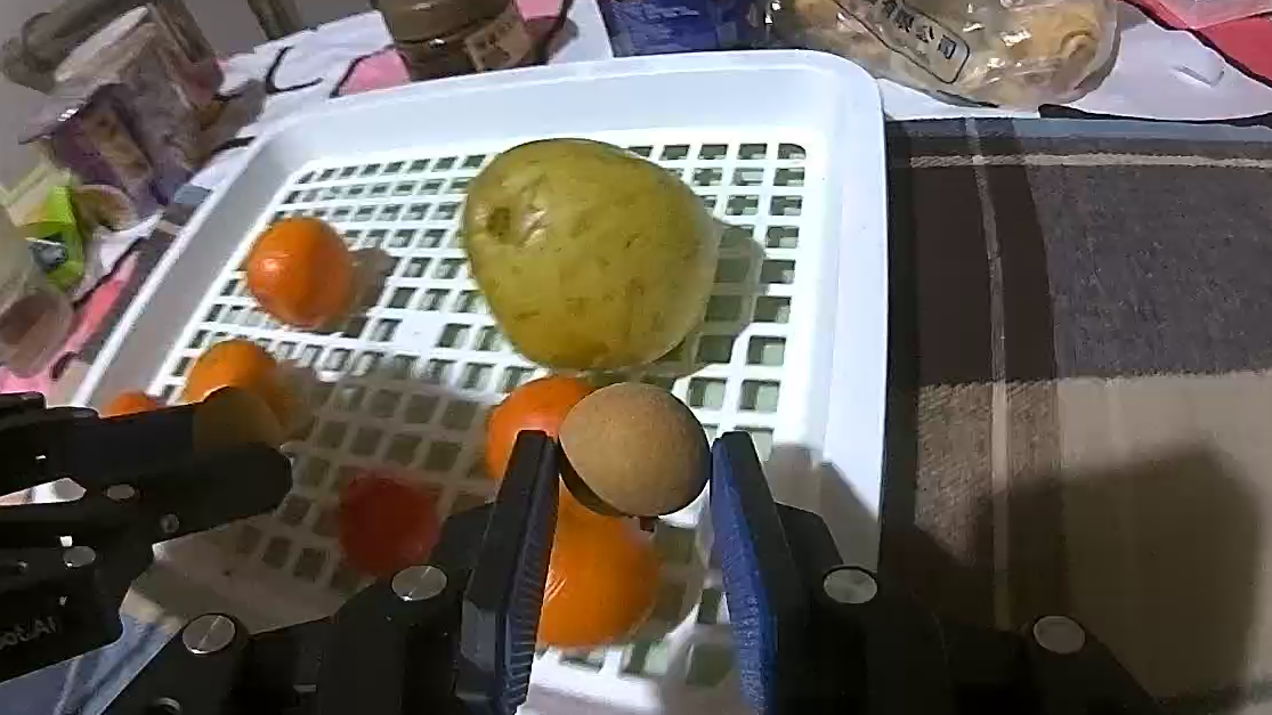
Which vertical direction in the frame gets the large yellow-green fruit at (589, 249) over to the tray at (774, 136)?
Up

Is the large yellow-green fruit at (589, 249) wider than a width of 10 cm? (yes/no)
No

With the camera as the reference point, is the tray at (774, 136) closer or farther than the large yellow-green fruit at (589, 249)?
Farther

